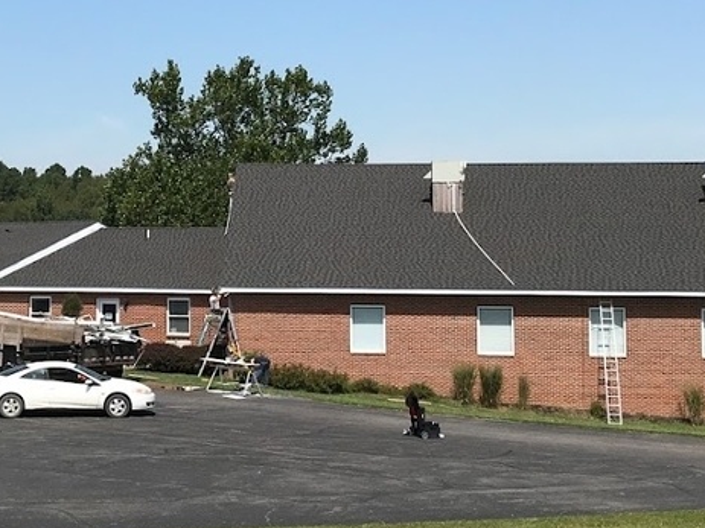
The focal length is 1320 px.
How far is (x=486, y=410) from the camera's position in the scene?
39453mm

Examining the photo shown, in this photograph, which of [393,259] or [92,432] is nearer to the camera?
[92,432]

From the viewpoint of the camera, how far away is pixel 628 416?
41.1 meters

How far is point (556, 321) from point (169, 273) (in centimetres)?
1445

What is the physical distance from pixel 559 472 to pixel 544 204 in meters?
21.2

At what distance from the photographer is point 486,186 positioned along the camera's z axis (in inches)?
1877

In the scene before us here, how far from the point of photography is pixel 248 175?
49142 millimetres

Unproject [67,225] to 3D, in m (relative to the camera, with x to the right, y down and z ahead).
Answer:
(-11.95, -1.57, 54.72)

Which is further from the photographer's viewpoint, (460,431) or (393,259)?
(393,259)

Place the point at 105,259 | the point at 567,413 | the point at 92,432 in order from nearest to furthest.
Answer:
the point at 92,432, the point at 567,413, the point at 105,259

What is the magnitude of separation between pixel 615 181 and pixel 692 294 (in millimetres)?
7305

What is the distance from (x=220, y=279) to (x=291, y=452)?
17.4 metres

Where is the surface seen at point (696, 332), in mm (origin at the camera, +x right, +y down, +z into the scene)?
(10235, 1998, 41472)

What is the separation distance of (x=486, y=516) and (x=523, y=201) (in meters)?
26.4

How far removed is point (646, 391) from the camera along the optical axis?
41.5m

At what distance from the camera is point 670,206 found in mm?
45792

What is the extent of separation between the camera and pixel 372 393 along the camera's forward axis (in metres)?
41.7

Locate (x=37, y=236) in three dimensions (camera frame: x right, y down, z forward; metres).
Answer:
(-13.09, -1.11, 54.06)

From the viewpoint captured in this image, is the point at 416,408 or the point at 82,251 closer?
the point at 416,408

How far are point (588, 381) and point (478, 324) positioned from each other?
12.0ft

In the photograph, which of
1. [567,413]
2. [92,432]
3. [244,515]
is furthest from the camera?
[567,413]

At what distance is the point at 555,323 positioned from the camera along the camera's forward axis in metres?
42.0

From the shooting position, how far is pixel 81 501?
21722mm
